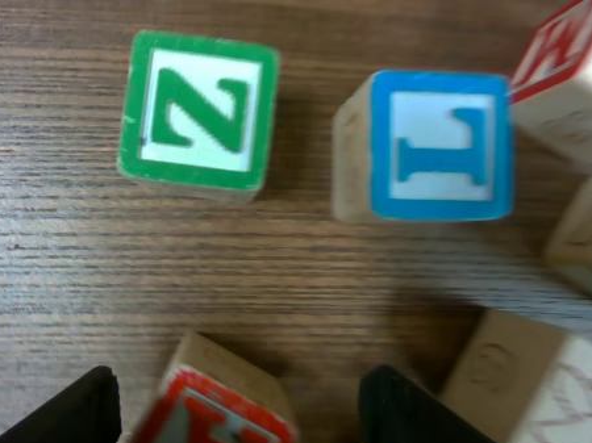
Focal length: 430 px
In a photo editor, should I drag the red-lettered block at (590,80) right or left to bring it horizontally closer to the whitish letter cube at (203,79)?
Left.
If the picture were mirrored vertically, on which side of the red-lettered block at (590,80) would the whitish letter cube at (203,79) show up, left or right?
Left.
